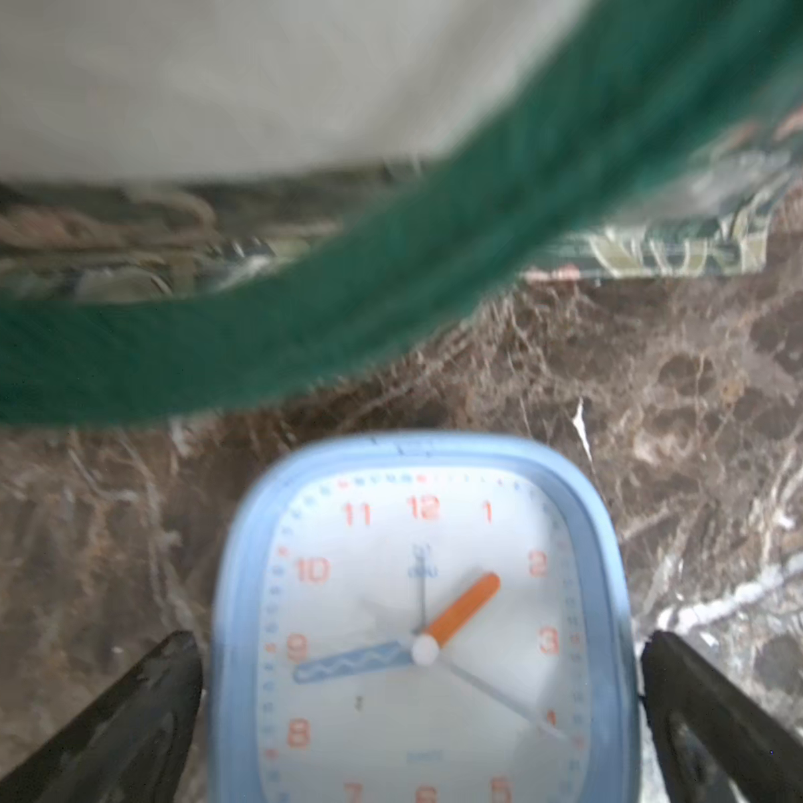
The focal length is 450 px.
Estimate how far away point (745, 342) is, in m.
0.15
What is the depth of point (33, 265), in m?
0.15
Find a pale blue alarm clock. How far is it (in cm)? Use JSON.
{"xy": [422, 667], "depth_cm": 9.5}
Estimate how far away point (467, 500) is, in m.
0.11
